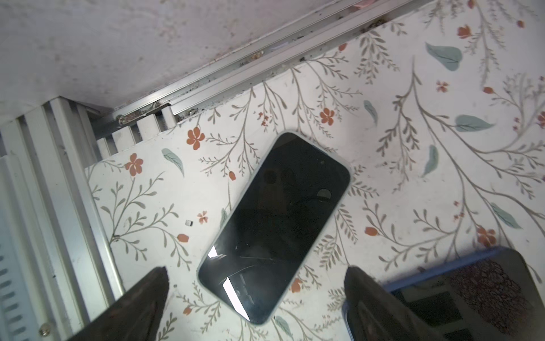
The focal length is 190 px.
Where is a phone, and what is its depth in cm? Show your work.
Pixel: (254, 258)
Opposite edges: (226, 304), (320, 149)
Apparent size = sqrt((320 - 226)^2 + (304 - 149)^2) = 181 px
Real size: about 14.7 cm
Depth = focal length * real size / apparent size = 190 * 14.7 / 181 = 15.4 cm
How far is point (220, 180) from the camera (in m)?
0.175
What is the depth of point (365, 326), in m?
0.080
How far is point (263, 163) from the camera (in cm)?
16.3
